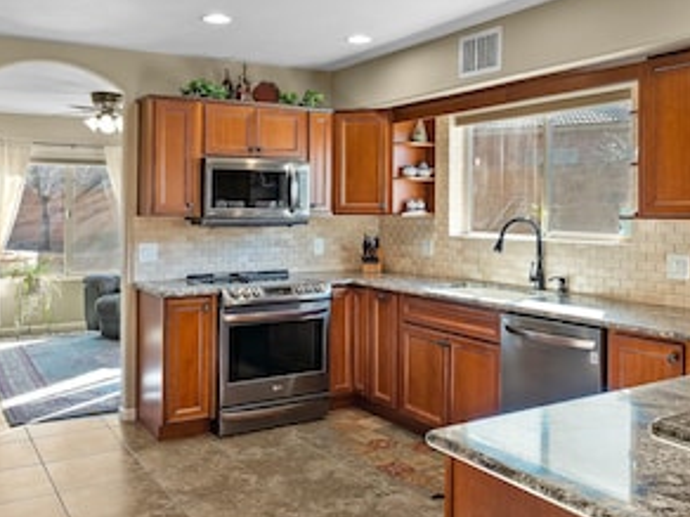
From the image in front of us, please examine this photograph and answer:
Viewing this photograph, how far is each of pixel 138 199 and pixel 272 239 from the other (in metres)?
1.04

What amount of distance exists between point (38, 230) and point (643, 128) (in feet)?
23.6

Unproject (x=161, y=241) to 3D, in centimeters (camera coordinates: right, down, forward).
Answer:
(-125, -12, 495)

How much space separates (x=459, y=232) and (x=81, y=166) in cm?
540

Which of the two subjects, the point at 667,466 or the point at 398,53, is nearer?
the point at 667,466

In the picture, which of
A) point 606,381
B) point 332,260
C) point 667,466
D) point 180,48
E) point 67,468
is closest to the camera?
point 667,466

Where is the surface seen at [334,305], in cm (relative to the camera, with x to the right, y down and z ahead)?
(-7, 32, 501)

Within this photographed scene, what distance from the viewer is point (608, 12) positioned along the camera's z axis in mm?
3308

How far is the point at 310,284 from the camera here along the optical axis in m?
4.81

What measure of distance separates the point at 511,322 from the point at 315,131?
7.08ft

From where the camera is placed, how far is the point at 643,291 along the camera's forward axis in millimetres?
3762

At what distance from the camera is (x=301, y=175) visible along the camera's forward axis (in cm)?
501

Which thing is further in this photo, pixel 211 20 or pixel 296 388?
pixel 296 388

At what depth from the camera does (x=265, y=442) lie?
4.43m

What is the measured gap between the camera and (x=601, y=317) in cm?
330

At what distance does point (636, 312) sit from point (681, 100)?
1019 millimetres

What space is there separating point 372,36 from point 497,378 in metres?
2.21

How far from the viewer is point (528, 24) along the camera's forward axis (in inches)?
149

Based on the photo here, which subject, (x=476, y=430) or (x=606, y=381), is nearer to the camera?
(x=476, y=430)

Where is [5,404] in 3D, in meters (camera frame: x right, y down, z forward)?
(-2.47, 1.05, 5.35)

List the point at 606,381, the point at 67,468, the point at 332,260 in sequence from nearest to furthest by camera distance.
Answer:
1. the point at 606,381
2. the point at 67,468
3. the point at 332,260

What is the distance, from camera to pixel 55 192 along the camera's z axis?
28.0 ft

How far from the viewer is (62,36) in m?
4.46
